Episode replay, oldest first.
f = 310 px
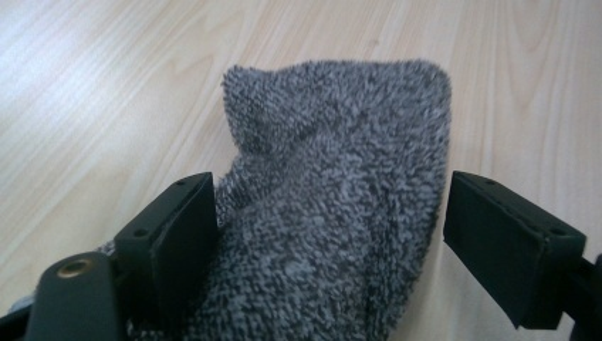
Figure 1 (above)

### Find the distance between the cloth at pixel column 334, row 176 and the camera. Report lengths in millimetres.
85

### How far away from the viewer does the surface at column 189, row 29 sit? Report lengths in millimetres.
192

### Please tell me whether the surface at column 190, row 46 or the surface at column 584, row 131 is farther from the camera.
surface at column 190, row 46

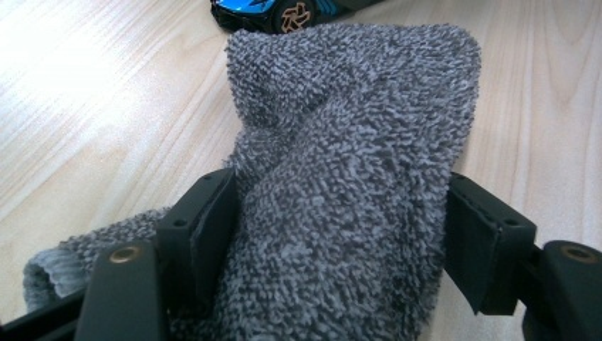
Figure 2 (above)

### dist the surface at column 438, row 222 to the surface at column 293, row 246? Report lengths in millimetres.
35

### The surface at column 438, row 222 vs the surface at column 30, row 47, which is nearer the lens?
surface at column 438, row 222

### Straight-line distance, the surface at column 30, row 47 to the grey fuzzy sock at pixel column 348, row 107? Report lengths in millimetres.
194

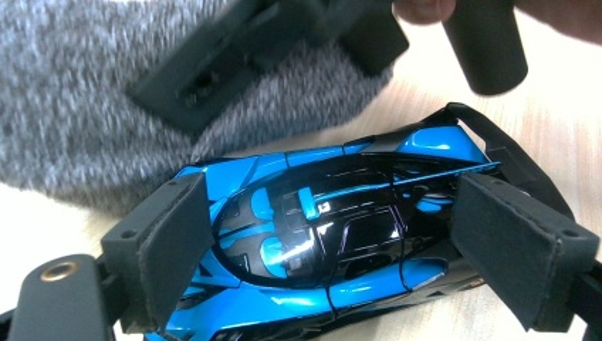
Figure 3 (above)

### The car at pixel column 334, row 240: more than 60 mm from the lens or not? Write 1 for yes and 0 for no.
1

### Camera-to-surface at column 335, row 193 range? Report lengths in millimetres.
99

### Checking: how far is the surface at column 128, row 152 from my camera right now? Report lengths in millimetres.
109

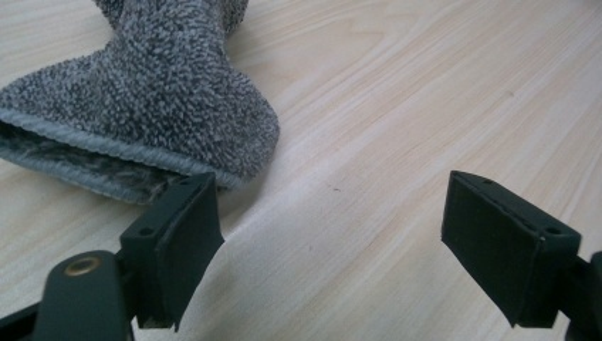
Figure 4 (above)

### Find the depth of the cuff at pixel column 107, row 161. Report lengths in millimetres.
104

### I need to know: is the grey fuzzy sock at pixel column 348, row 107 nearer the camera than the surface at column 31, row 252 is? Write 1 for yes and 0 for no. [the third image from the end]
1

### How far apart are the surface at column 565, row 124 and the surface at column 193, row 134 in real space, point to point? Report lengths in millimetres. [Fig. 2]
165

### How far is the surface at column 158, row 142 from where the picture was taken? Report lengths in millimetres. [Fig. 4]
98

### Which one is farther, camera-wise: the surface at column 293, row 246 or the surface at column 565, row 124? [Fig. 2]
surface at column 565, row 124

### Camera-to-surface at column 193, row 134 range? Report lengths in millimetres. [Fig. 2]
139

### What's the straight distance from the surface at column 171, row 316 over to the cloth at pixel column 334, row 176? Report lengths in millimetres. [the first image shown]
51

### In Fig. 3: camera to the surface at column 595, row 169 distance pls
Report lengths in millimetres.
163

